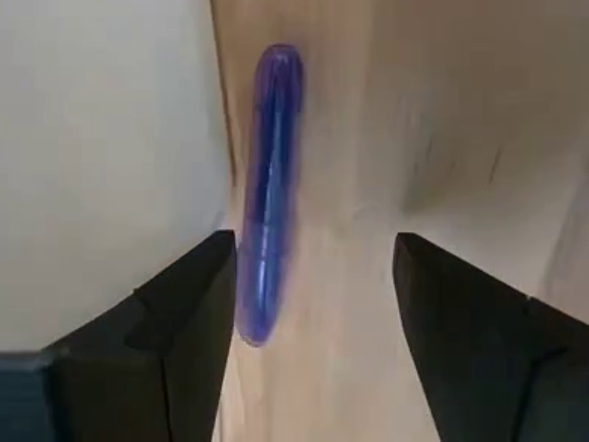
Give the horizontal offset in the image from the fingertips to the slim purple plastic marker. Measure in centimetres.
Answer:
Probably 1.3 cm to the left.
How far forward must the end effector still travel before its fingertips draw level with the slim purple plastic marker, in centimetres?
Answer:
1.5 cm in the pointing direction.
